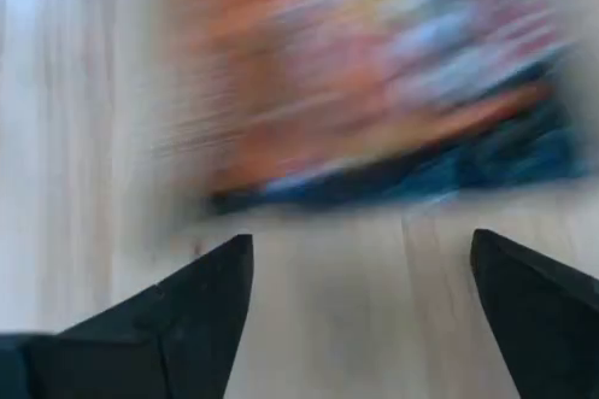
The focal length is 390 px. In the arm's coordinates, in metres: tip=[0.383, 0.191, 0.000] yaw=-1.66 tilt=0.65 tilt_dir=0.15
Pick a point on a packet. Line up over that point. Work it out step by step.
Packet: at (385, 86)
Where the gripper would land: (361, 249)
Offset right in the image ≈ 0.008 m
Offset up in the image ≈ 0.051 m
Image right, in the arm's axes = (cos(yaw), sin(yaw)) = (cos(-1.66), sin(-1.66)) = (-0.089, -0.996)
Image up, in the arm's axes = (-sin(yaw), cos(yaw)) = (0.996, -0.089)
Move = offset right · image right + offset up · image up = 0.008 · (-0.089, -0.996) + 0.051 · (0.996, -0.089) = (0.050, -0.013) m
Target = tip + move = (0.383, 0.191) + (0.050, -0.013) = (0.433, 0.178) m
Distance to move = √(0.050² + (-0.013)²) = 0.052 m
Lined up before the move (within 0.02 m)? 0.052 ≥ 0.02, so no
